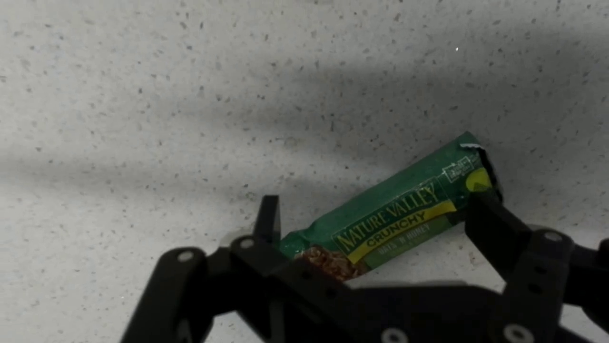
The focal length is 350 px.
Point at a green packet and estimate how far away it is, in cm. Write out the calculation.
Location: (411, 207)
Opposite edges: (374, 186), (410, 249)
Span in the image = √((410 - 374)² + (249 - 186)²) = 73 px
Physical span ≈ 4.1 cm
Depth = focal length × physical span / span in the image = 350 × 4.1 / 73 = 19.7 cm
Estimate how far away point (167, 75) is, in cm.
17.2
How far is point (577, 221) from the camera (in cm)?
22.6
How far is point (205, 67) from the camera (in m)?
0.171
